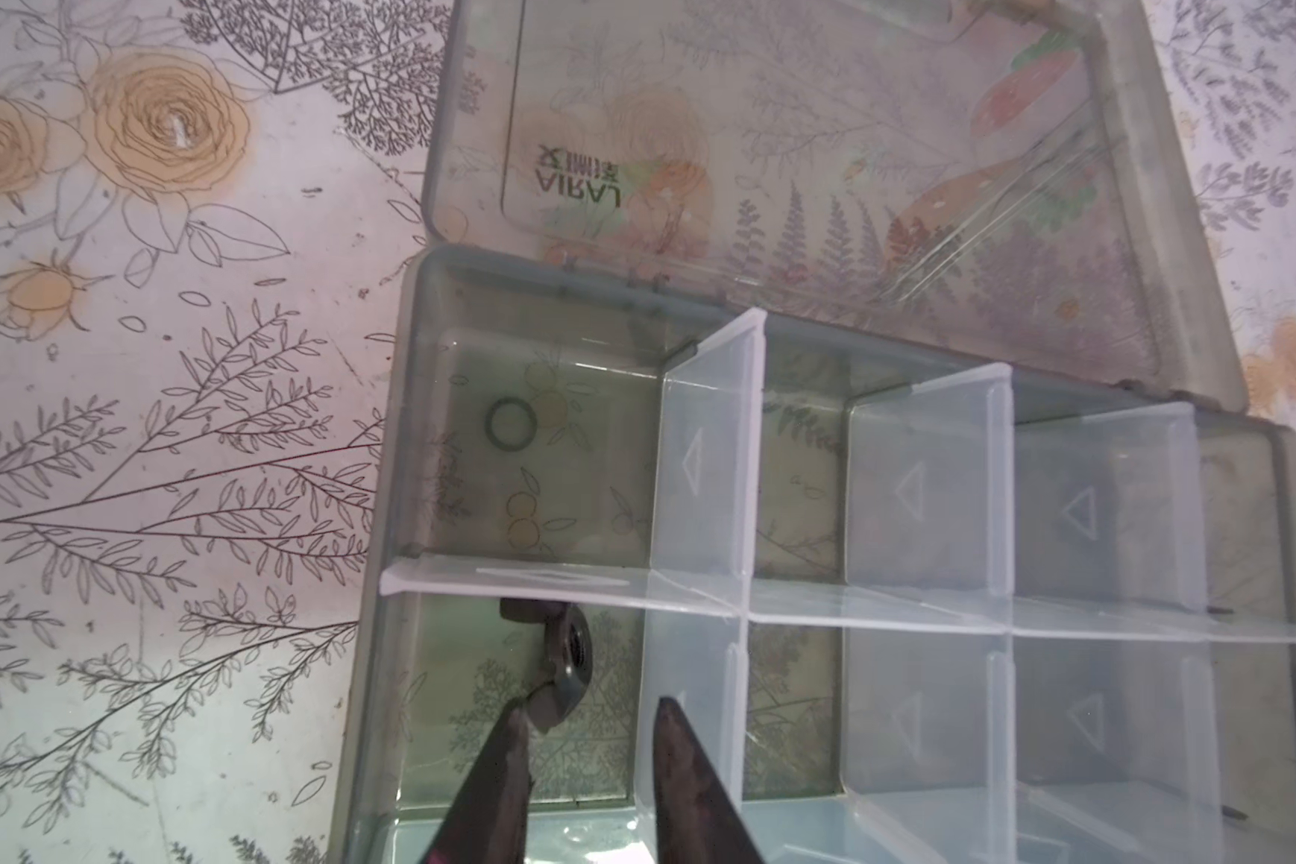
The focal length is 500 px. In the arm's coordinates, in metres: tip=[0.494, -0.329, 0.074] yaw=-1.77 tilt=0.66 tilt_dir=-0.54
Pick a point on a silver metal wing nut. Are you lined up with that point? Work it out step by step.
Silver metal wing nut: pixel (568, 657)
Going straight down, the gripper lands at: (549, 664)
Offset right in the picture ≈ 0.005 m
Offset up in the picture ≈ 0.001 m
Picture right, in the arm's axes = (cos(yaw), sin(yaw)) = (cos(-1.77), sin(-1.77)) = (-0.198, -0.980)
Picture up, in the arm's axes = (-sin(yaw), cos(yaw)) = (0.980, -0.198)
Move = offset right · picture right + offset up · picture up = 0.005 · (-0.198, -0.980) + 0.001 · (0.980, -0.198) = (0.000, -0.005) m
Target = tip + move = (0.494, -0.329) + (0.000, -0.005) = (0.494, -0.334) m
Length of the move = √(0.000² + (-0.005)²) = 0.005 m
Lined up (within 0.02 m)? 0.005 < 0.02, so yes
